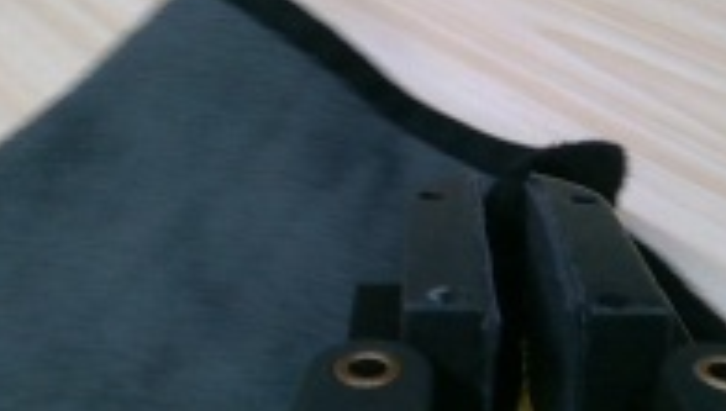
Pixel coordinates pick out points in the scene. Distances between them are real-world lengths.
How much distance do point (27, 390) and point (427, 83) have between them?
0.115 meters

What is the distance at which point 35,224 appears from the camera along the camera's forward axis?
0.184m

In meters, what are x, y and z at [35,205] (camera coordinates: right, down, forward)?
(-0.073, 0.000, 0.186)

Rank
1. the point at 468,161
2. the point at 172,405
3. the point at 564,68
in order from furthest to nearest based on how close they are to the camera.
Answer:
the point at 564,68
the point at 468,161
the point at 172,405

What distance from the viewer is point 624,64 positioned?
7.92 inches

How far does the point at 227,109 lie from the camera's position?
19.2 cm

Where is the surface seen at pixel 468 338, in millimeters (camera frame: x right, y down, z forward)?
(10, 13, 77)

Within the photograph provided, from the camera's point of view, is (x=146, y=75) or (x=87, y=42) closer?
(x=146, y=75)

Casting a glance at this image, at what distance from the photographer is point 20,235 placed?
0.600 ft

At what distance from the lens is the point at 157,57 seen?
200 millimetres

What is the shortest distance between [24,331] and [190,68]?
2.77 inches

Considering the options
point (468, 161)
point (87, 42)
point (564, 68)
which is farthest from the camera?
point (87, 42)

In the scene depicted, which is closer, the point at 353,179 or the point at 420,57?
the point at 353,179

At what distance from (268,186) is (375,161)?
0.081 feet

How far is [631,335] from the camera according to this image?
0.074 meters

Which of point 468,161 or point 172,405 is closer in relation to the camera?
point 172,405

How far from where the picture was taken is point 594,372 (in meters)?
0.075

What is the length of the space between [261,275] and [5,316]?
0.177 feet

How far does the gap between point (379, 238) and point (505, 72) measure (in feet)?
0.203

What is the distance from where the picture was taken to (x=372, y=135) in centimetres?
18.6

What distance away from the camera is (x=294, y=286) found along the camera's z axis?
170mm

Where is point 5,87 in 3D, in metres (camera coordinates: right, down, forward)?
(-0.097, -0.033, 0.226)
